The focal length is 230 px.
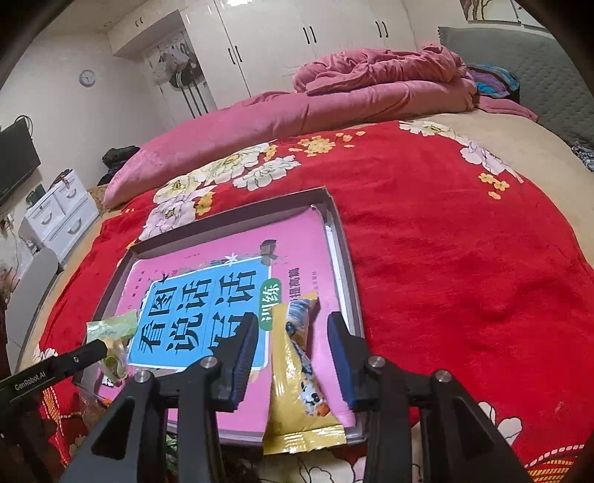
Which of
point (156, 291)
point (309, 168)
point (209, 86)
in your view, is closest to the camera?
point (156, 291)

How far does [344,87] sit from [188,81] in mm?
2991

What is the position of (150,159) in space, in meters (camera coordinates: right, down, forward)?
(-0.433, -0.301, 0.536)

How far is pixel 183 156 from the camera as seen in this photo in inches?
20.01

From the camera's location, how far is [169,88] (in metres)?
2.132

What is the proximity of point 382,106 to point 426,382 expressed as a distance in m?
0.647

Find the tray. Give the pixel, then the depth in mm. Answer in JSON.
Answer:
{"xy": [349, 275], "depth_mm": 155}

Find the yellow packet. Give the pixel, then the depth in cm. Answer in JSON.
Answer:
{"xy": [297, 375], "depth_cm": 10.3}

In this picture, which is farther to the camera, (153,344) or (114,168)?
(114,168)

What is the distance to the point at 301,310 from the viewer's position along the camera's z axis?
14.8 centimetres

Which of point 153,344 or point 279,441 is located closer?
point 279,441

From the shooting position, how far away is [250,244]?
24.6 cm

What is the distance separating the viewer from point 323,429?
85 millimetres

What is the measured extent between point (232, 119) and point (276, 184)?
40.4cm

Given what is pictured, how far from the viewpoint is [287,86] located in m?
1.898

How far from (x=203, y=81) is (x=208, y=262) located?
3.248 meters

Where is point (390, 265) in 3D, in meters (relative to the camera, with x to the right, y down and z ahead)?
(0.078, 0.004, 0.173)

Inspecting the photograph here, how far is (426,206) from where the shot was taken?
0.657 ft

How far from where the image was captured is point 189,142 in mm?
521
